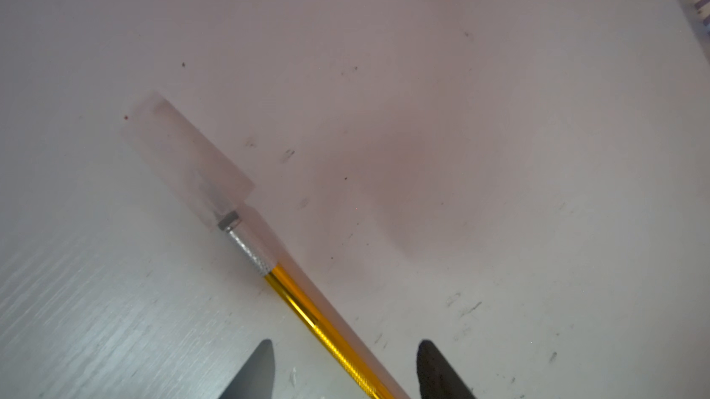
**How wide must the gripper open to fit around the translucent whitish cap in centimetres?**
approximately 2cm

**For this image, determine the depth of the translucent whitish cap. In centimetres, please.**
approximately 10cm

